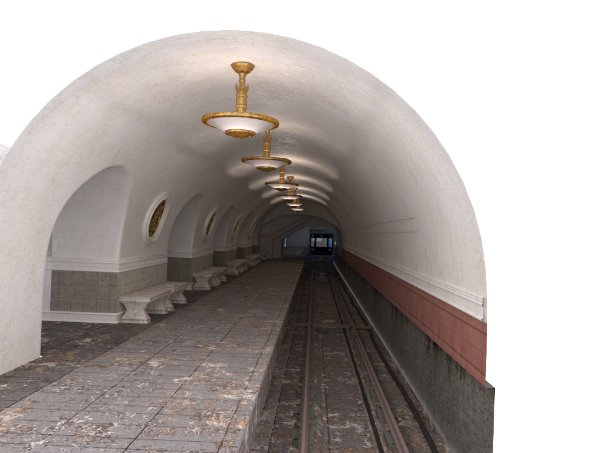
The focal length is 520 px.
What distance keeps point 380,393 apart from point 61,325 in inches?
231

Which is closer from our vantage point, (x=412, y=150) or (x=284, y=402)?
(x=412, y=150)

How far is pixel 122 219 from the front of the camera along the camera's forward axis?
9.92m

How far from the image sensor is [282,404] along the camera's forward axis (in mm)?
8752

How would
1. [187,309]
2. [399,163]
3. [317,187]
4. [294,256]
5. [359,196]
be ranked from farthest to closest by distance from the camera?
[294,256]
[317,187]
[359,196]
[187,309]
[399,163]

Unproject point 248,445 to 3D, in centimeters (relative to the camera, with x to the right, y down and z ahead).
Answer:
(-54, 220, 526)

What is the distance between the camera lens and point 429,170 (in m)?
6.59

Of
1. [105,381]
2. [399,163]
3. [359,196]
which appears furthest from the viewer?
[359,196]

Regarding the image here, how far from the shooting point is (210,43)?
6.01 metres

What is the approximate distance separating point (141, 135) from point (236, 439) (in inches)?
209

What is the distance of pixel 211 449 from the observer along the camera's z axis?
14.5 ft

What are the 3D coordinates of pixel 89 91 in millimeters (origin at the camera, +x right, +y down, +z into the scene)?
(-2469, -1572, 6074)

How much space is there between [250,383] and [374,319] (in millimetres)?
10266

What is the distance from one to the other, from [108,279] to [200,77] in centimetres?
477

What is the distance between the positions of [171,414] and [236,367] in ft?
6.30

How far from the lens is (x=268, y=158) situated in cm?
997

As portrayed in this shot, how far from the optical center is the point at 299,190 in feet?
87.5

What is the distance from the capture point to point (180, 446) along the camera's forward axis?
14.6ft

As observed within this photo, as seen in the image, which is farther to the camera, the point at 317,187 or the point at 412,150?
the point at 317,187

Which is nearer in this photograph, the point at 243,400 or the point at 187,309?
the point at 243,400

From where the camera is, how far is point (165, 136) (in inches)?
356

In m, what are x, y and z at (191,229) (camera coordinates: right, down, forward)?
(-3.38, 0.10, 15.97)

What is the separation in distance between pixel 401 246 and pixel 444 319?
11.7 ft
